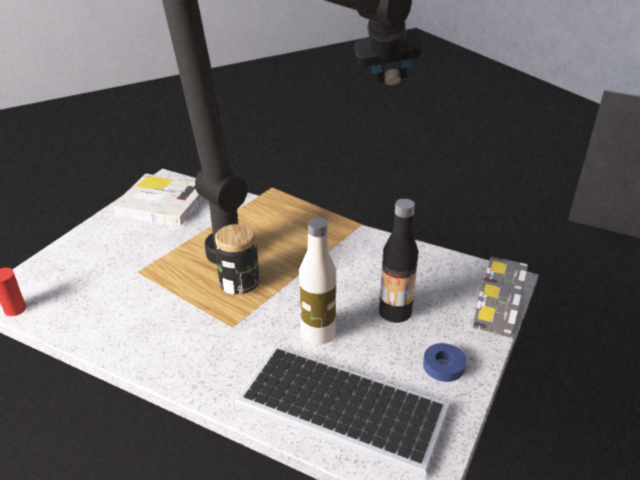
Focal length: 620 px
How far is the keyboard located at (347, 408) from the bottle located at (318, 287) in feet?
approx. 0.6 feet
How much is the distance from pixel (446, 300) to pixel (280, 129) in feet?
approx. 7.3 feet
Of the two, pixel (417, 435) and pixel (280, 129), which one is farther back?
pixel (280, 129)
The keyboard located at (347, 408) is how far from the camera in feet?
approx. 3.0 feet
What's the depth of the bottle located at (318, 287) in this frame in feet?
approx. 3.2 feet
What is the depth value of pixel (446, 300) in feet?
approx. 3.8 feet
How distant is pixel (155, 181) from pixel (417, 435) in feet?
approx. 2.9 feet
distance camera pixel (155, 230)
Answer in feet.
approx. 4.4 feet
